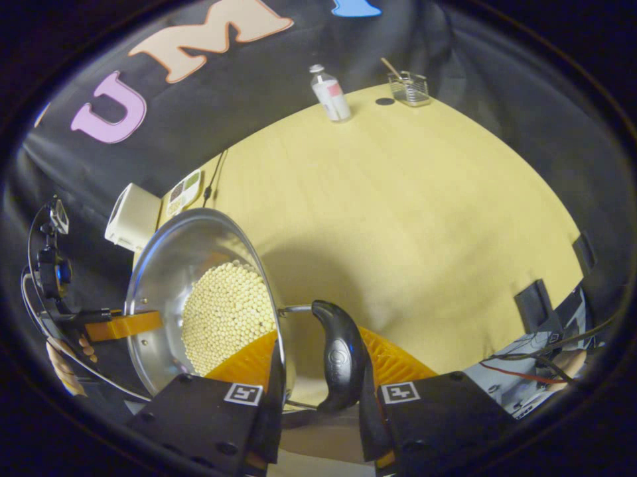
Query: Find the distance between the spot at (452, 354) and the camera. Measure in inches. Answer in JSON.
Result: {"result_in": 7.7}
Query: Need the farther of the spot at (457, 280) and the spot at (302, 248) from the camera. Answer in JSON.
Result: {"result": "spot at (302, 248)"}
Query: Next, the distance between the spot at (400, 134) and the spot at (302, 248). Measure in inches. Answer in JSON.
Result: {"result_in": 13.6}
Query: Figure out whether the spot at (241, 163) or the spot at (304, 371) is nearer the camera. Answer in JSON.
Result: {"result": "spot at (304, 371)"}
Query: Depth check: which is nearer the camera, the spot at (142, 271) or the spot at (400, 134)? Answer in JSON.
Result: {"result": "spot at (142, 271)"}
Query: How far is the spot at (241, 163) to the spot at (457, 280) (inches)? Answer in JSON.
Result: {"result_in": 22.8}
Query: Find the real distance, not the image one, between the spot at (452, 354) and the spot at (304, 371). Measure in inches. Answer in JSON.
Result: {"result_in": 8.1}
